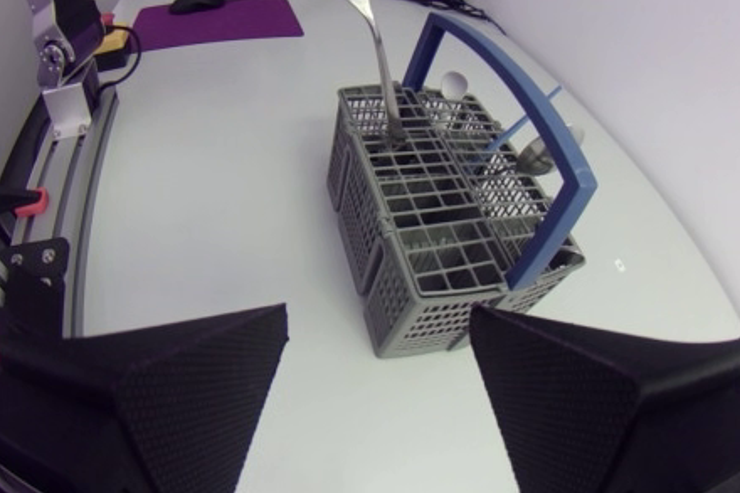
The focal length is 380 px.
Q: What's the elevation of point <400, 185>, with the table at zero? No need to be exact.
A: 118 mm
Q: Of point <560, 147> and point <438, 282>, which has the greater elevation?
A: point <560, 147>
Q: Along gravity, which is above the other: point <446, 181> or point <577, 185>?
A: point <577, 185>
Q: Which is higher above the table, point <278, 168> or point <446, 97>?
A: point <446, 97>
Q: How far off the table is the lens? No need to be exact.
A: 306 mm
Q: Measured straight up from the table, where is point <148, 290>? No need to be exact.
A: 0 mm
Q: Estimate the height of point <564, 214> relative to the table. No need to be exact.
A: 188 mm
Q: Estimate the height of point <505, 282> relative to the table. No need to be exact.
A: 123 mm
